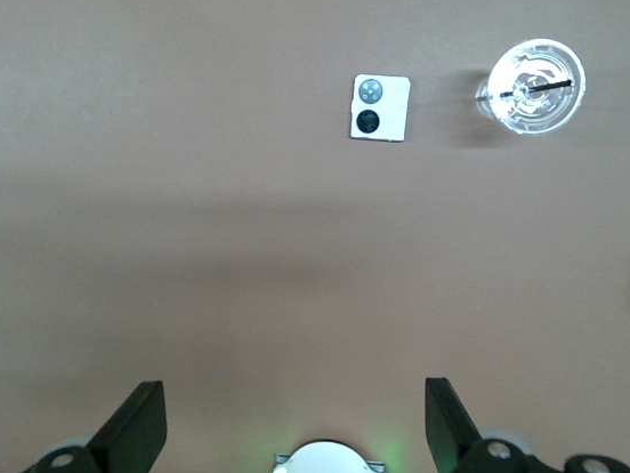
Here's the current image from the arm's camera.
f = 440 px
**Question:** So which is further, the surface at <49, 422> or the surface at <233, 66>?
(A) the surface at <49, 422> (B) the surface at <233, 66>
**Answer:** (A)

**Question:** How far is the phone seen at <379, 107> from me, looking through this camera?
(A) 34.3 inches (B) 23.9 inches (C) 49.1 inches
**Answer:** (B)

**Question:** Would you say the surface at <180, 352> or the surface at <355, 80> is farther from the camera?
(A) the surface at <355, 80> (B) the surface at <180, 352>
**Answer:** (B)

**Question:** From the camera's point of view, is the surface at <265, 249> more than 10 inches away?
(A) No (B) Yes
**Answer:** (B)

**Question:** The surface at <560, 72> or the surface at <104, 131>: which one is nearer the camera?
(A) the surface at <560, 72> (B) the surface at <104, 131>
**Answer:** (A)

